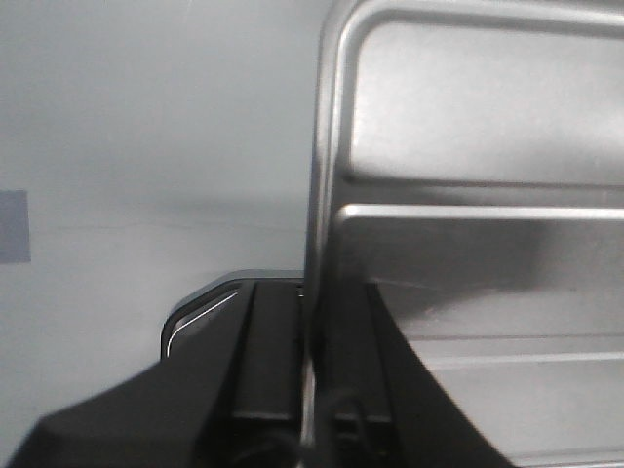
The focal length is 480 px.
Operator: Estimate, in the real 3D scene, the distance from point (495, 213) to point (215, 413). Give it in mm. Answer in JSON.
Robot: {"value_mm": 90}
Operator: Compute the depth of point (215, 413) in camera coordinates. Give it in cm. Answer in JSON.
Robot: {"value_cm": 6.3}
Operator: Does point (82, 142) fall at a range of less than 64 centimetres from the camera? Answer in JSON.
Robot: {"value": false}
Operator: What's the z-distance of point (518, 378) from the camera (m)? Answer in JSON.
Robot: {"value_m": 0.147}
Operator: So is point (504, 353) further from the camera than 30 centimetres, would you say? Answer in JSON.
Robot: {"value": false}
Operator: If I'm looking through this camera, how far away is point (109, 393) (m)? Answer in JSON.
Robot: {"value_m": 0.067}
